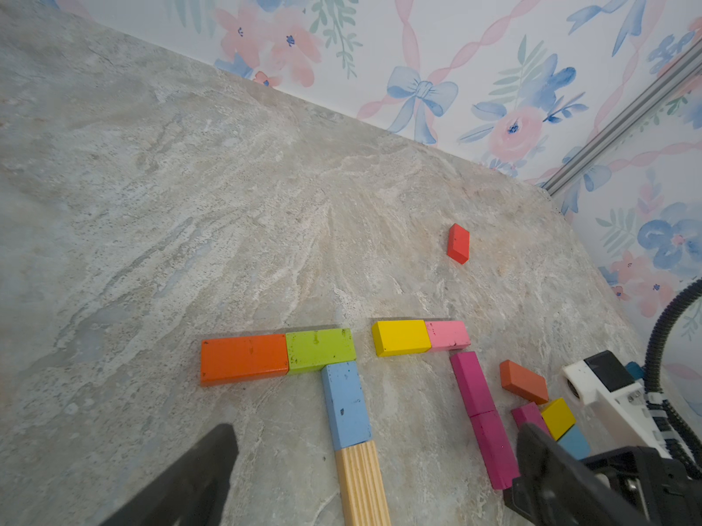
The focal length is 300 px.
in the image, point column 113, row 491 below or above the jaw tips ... below
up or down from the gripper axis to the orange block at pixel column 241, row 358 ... down
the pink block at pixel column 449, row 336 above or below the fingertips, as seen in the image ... above
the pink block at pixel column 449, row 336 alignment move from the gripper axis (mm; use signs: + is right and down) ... 79, 122
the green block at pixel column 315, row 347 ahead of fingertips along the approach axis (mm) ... 128
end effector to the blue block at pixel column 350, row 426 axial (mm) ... 88
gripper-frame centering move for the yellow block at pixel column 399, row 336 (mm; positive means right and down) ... 22, 101
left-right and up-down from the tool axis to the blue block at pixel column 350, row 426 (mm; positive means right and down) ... -21, 116
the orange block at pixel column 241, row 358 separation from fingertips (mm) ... 157
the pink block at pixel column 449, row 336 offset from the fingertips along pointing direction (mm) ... 193
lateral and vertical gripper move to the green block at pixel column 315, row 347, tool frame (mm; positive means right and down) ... -52, 79
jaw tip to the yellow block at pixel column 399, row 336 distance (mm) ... 197
